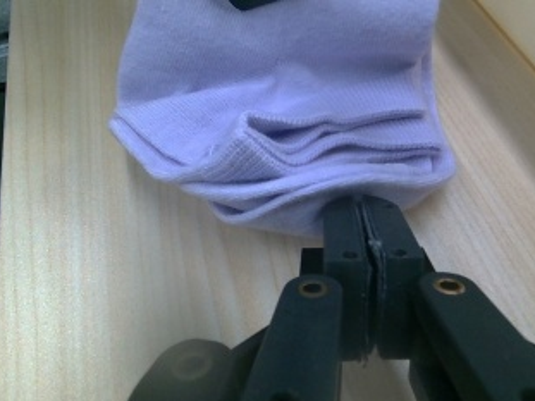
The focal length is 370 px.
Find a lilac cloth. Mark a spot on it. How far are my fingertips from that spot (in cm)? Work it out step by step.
Where the fingertips would meet: at (353, 235), depth ≈ 11.2 cm
Lilac cloth: at (276, 116), depth ≈ 9.2 cm
Ahead = object depth − fingertip depth = 9.2 − 11.2 = -2.0 cm
Right of the fingertips ≈ -2.1 cm
Down from the fingertips ≈ -3.1 cm
Total distance = √(ahead² + right² + down²) = √((-2.0)² + (-2.1)² + (-3.1)²) = 4.2 cm
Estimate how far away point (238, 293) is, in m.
0.110
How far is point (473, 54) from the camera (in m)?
0.149
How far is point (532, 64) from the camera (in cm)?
14.2
